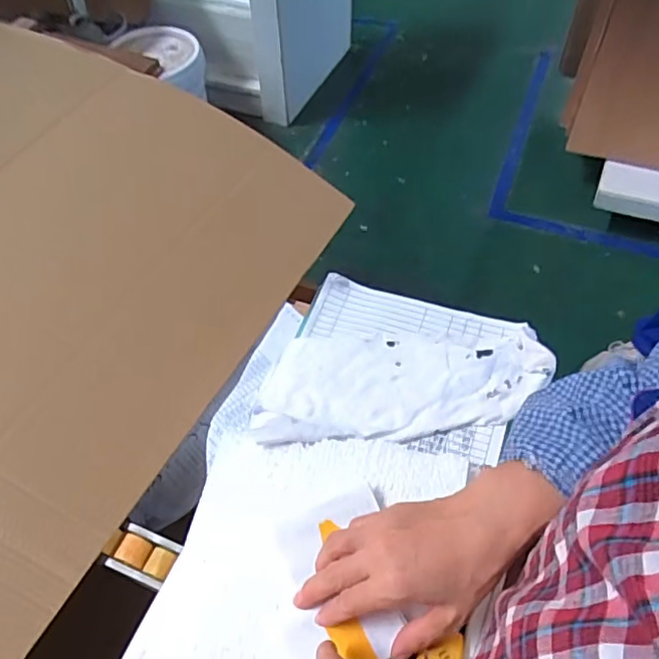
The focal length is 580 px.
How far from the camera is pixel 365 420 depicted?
1.675 ft

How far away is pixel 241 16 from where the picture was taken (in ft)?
6.874

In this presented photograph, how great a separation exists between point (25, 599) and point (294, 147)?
2083 millimetres

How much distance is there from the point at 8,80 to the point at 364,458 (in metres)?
0.727

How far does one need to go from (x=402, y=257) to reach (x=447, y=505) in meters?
1.575

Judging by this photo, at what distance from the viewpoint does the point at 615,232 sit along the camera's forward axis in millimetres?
1888

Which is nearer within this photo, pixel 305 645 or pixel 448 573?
pixel 448 573

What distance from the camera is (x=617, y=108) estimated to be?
1.753 meters

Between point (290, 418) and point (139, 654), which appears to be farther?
point (290, 418)

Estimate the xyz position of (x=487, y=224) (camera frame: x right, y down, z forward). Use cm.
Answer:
(49.6, -31.6, 190.6)

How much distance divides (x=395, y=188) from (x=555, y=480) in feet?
5.955

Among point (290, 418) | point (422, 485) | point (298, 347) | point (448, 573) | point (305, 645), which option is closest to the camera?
point (448, 573)

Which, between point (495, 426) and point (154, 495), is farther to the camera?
point (154, 495)

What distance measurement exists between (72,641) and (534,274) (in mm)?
1572

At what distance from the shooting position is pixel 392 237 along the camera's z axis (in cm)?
191.7

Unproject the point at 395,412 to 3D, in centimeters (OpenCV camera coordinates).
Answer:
(5.8, 7.6, 51.5)

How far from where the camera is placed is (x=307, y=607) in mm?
386

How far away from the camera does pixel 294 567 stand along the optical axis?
412 millimetres

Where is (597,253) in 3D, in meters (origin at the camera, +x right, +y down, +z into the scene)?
(0.846, -0.226, 1.909)

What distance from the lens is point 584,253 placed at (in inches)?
74.55

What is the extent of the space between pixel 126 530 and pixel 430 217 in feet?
5.321

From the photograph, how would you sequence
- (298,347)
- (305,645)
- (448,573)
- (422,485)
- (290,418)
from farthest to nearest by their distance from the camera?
(298,347)
(290,418)
(422,485)
(305,645)
(448,573)

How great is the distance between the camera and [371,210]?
6.500ft
